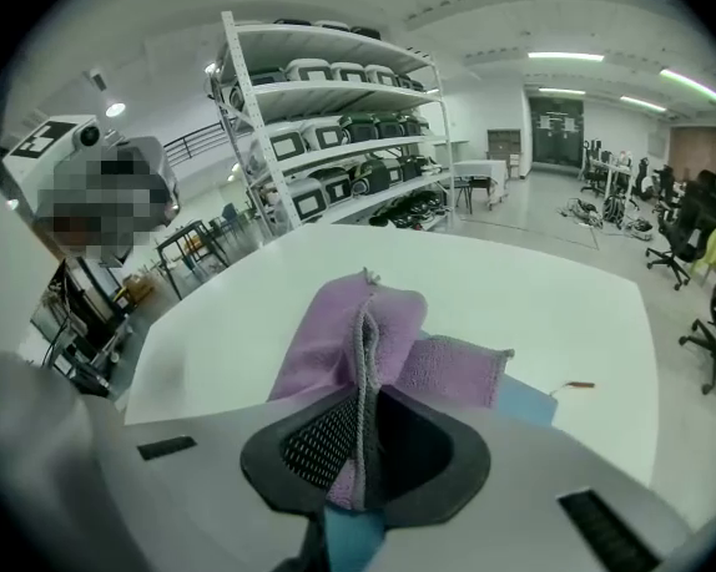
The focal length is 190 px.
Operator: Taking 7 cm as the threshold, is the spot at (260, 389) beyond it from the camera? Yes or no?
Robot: Yes.
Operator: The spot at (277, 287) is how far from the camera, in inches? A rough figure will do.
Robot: 12 in.
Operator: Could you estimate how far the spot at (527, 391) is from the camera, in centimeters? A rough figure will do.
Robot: 8 cm.
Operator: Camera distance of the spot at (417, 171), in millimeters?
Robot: 1831 mm.
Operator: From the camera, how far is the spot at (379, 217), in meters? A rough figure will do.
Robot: 1.67 m.
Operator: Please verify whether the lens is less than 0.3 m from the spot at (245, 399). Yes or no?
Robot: Yes.
